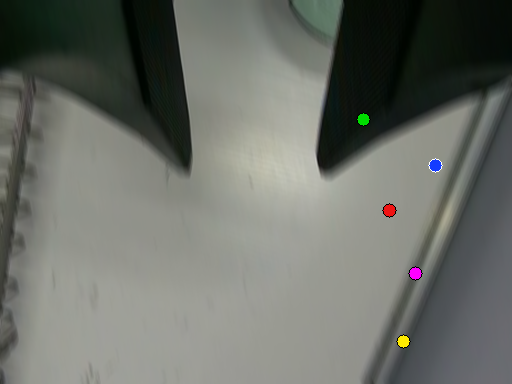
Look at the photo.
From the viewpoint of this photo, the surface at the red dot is 370 millimeters away.
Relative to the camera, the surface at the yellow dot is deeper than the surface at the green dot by 318 millimeters.
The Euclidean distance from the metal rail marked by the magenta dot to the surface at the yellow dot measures 73 millimeters.
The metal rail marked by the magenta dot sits 397 millimeters from the camera.
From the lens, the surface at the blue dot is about 364 millimeters away.
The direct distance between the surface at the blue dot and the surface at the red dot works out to 52 millimeters.
